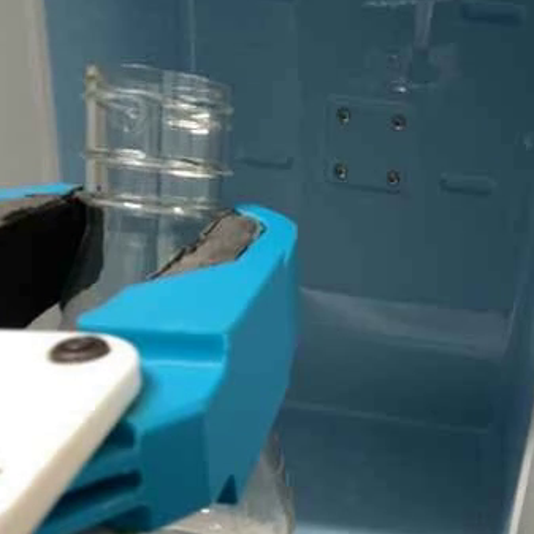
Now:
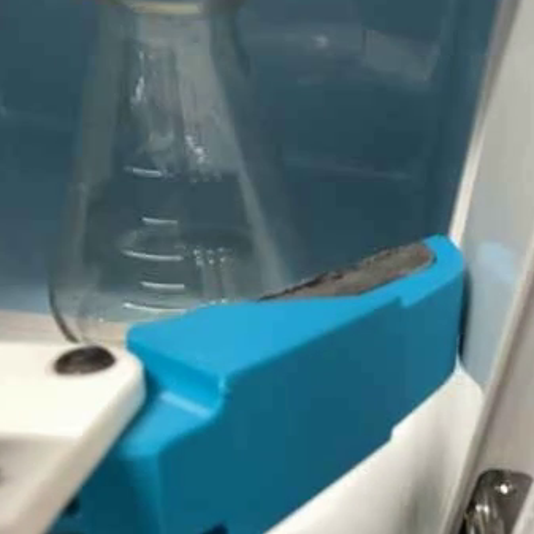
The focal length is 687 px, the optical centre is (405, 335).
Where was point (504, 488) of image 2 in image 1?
out of view
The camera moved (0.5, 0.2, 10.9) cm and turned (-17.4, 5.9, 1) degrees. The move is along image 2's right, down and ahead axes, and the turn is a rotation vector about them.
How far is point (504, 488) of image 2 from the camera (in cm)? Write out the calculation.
Match in image 1: out of view, so can't triangulate
Estimated depth ≈ 14.6 cm
